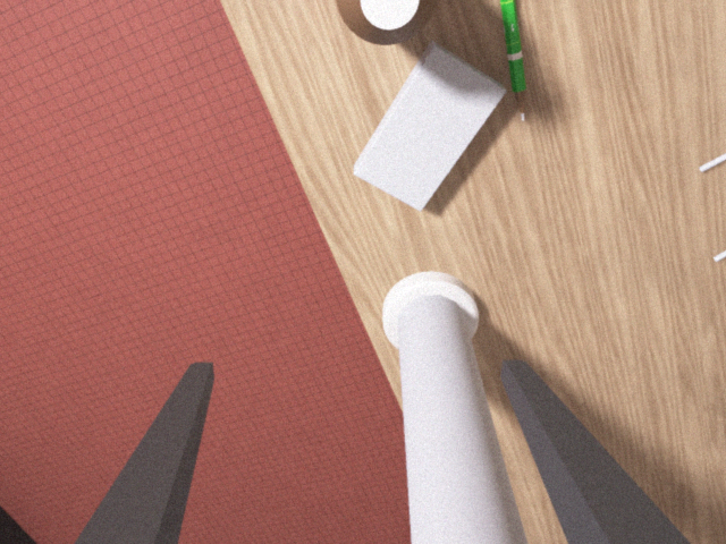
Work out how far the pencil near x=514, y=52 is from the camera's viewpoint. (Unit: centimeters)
44.8
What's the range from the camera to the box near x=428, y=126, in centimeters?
46.3
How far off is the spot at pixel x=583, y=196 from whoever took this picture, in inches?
20.4
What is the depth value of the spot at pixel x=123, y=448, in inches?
63.0
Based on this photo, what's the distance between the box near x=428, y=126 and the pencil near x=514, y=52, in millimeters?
82
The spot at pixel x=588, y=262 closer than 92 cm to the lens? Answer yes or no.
yes
